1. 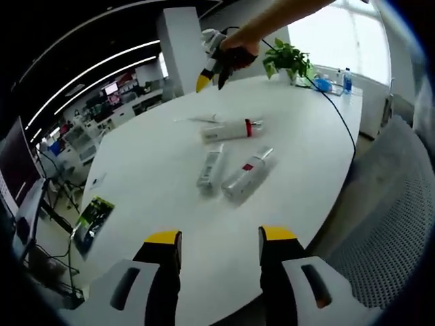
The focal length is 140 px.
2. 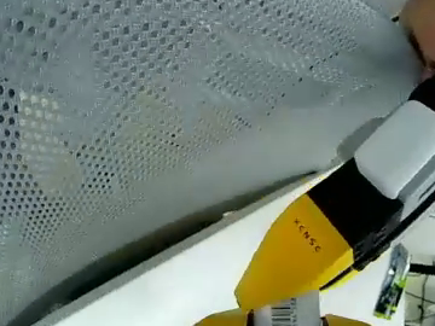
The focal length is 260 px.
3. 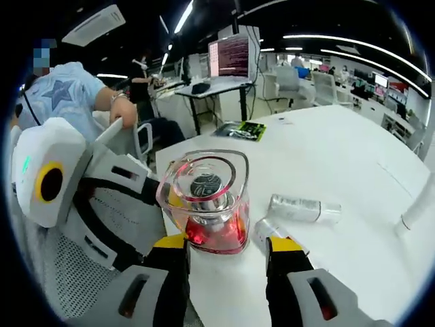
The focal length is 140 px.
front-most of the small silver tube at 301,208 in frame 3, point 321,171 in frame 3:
the small silver tube at 301,208 in frame 3
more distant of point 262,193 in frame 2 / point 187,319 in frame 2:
point 262,193 in frame 2
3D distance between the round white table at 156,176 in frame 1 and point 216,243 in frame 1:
21 cm
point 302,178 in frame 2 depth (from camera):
26 cm
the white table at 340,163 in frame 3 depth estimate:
28 cm
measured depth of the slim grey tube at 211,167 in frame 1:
25 cm
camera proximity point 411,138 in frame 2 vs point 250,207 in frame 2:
point 411,138 in frame 2
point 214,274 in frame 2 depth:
19 cm
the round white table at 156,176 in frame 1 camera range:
30 cm
